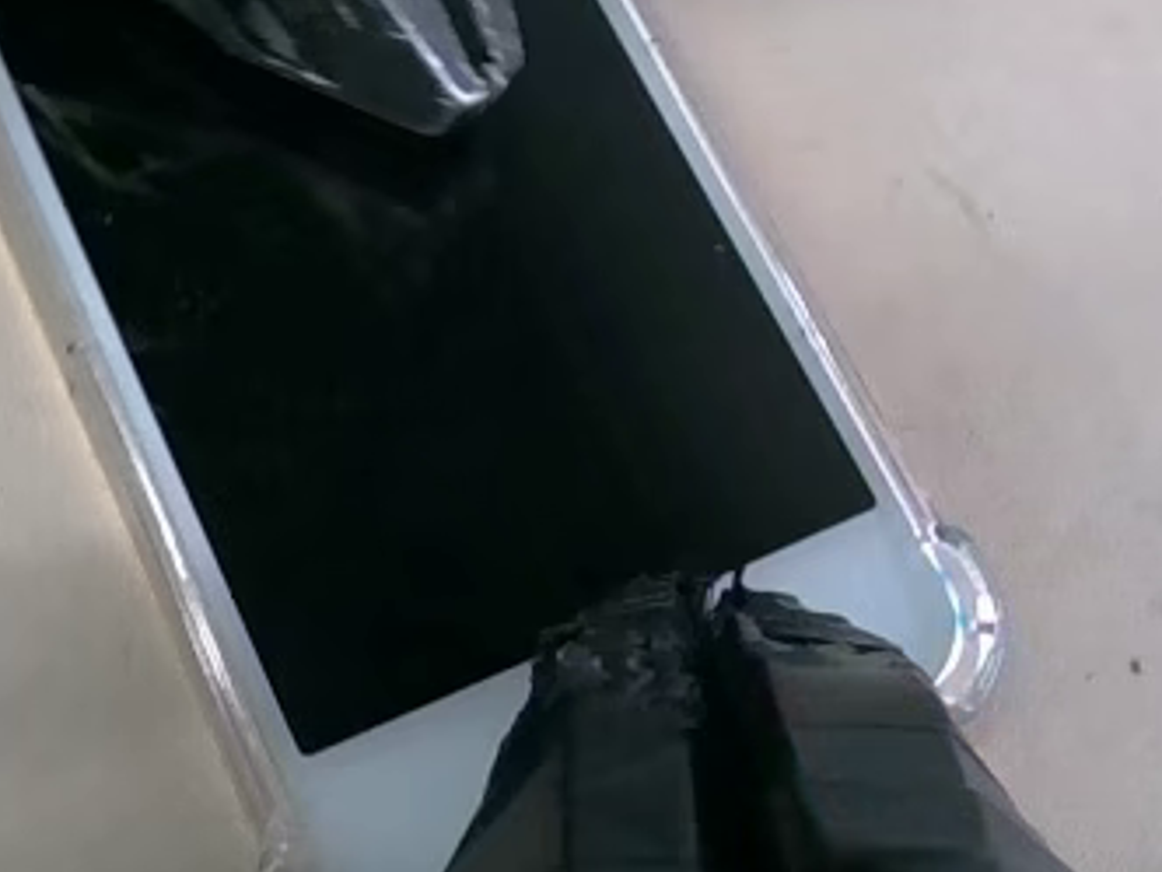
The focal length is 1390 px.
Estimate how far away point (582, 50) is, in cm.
11.2
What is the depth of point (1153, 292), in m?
0.122
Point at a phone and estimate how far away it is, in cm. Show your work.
Position in the image: (414, 393)
Edges: (57, 354), (673, 86)
Size in the image = √((673 - 57)² + (354 - 86)²) = 672 px
Real size ≈ 5.3 cm
Depth = focal length × real size / size in the image = 1390 × 5.3 / 672 = 11.0 cm
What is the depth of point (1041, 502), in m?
0.114
